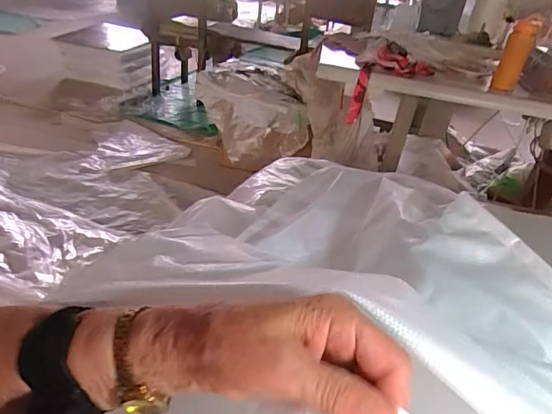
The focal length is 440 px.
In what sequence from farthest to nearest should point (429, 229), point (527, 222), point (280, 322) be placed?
point (527, 222) → point (429, 229) → point (280, 322)

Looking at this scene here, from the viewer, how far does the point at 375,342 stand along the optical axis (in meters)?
0.205

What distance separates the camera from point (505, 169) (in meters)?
2.262

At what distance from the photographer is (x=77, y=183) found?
6.193 ft

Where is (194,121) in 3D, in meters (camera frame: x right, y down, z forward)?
(-0.503, -0.524, 2.747)

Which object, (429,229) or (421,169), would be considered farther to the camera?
(421,169)

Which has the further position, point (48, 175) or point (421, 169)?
point (421, 169)

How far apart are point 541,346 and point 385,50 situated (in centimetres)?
109.3

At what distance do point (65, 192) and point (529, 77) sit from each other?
169.2cm

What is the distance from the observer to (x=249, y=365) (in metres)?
0.201

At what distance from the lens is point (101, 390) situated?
25.7 centimetres

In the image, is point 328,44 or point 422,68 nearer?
point 422,68

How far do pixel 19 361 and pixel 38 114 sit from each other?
2700 mm

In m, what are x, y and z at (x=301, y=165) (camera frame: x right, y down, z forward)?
(0.071, -0.114, 1.249)

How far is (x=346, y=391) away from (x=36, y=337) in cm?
19.2

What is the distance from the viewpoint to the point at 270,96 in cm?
198.3

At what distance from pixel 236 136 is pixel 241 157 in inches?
3.70

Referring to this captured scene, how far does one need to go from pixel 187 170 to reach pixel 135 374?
1.999m

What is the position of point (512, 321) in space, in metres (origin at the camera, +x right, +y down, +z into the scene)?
(0.212, 0.103, 0.395)

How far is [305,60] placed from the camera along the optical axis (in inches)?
82.71

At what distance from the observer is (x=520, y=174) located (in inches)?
85.59

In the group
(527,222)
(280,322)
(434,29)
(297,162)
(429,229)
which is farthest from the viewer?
(434,29)

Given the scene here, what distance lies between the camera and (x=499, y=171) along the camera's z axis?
2320mm
